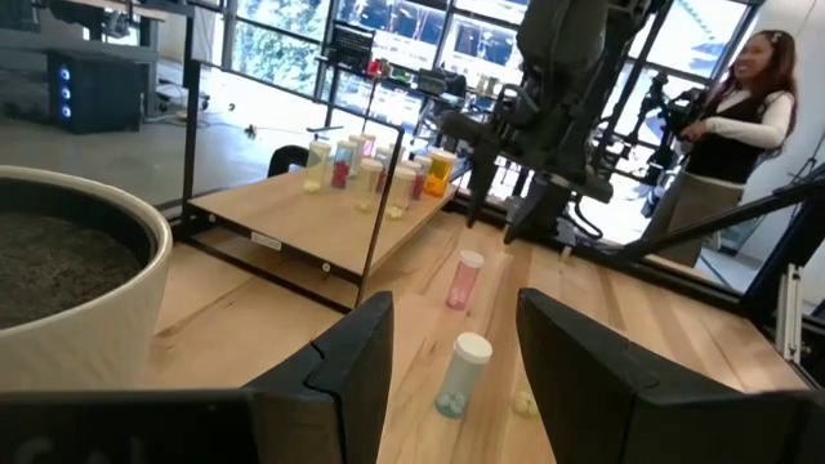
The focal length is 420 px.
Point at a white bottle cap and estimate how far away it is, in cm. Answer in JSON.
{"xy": [473, 348], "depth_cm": 30.0}
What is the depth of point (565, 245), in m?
0.72
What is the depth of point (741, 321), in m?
0.68
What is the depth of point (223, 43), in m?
3.66
